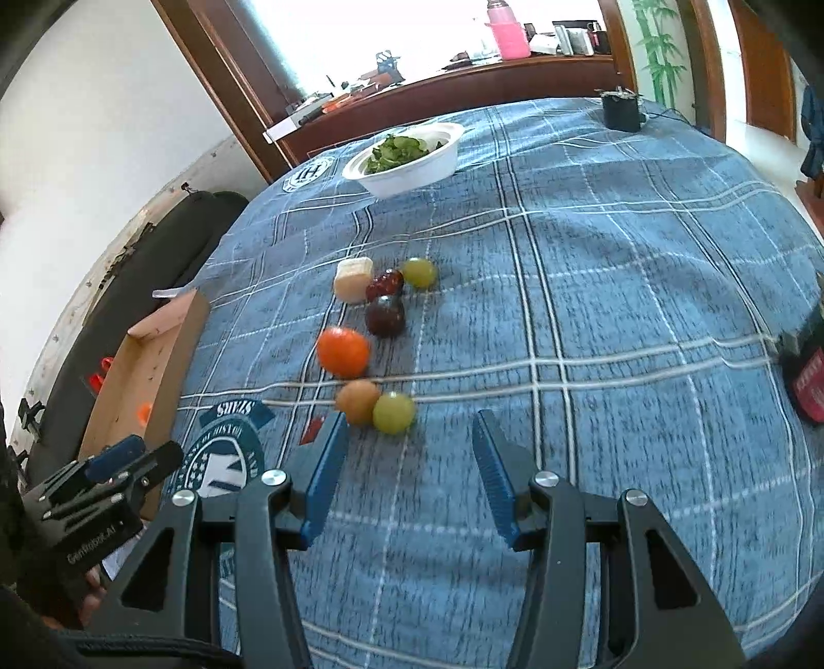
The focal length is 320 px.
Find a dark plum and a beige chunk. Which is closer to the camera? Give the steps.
Dark plum: pixel (385, 316), depth ≈ 20.0 cm
Beige chunk: pixel (353, 278), depth ≈ 23.4 cm
Comparison: 20.0 < 23.4
Closer: dark plum
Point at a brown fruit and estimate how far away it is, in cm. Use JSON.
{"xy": [358, 401], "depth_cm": 16.6}
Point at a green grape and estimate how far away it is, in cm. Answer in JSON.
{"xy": [394, 411], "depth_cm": 15.7}
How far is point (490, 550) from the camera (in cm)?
11.0
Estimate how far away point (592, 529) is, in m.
0.062
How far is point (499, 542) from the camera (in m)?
0.112
